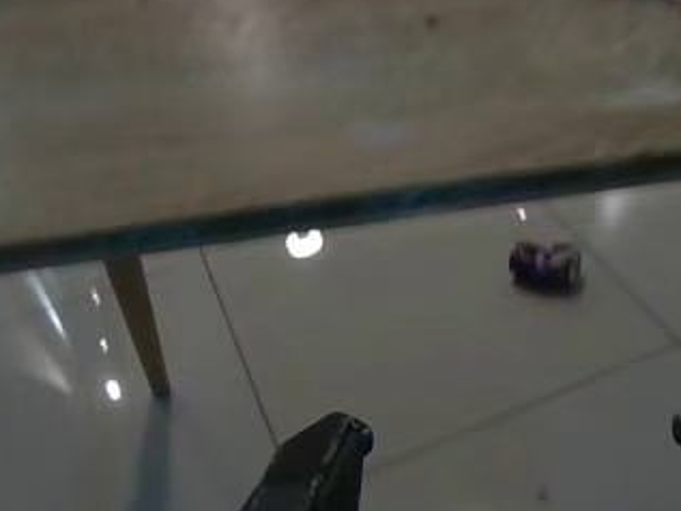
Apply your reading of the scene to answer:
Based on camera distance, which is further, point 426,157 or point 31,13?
point 31,13

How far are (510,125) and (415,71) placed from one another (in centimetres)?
6.5

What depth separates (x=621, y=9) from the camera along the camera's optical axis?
1.297ft

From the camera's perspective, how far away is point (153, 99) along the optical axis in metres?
0.405

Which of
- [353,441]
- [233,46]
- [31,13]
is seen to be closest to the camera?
[353,441]

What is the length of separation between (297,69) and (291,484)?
1.091ft

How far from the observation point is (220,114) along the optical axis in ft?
1.259

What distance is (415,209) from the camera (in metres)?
0.330

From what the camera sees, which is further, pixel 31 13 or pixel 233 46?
pixel 31 13

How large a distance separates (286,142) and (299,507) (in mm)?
278

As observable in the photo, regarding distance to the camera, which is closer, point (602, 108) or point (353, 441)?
point (353, 441)

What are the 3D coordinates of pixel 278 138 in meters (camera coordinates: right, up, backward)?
(-0.024, 0.046, -0.360)

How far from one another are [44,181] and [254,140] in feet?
0.275

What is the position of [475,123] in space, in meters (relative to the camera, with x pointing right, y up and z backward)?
(0.053, 0.051, -0.342)

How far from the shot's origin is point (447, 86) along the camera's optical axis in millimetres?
369

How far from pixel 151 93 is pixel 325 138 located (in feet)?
0.328

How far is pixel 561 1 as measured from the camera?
16.30 inches

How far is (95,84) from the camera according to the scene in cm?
42.8

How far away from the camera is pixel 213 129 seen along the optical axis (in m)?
0.375

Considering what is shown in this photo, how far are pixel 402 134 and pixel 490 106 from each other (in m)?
0.038

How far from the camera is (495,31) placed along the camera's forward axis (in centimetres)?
40.0

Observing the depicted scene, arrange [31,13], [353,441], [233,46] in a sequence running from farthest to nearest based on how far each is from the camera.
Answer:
1. [31,13]
2. [233,46]
3. [353,441]

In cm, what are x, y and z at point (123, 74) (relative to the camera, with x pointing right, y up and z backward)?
(-9.9, 8.3, -43.1)
